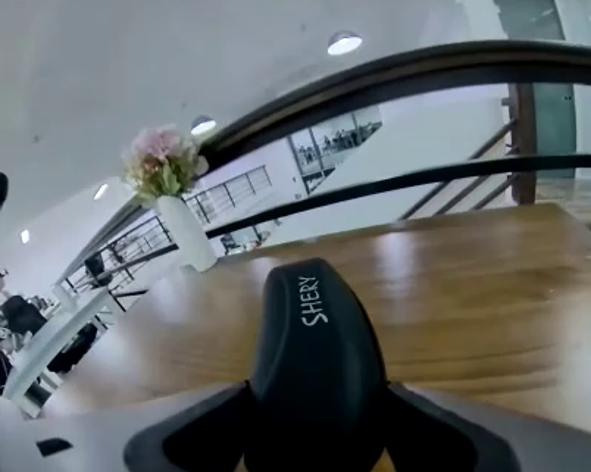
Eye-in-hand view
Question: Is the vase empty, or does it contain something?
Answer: The vase contains a bunch of flowers.

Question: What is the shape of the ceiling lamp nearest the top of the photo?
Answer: Round, like a shallow dome

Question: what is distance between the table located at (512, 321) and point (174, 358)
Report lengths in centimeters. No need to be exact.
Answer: About 42 centimetres

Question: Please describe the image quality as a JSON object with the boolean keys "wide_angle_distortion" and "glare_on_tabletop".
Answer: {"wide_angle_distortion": true, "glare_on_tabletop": true}

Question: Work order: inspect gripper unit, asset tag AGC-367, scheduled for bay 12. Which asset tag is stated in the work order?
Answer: AGC-367

